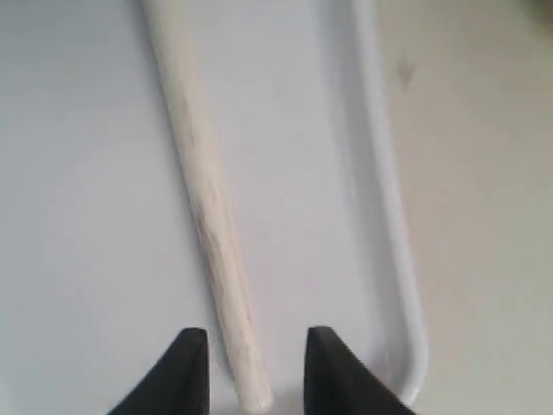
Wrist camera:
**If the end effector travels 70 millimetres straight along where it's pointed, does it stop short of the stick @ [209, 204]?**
yes

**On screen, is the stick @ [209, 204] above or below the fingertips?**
above

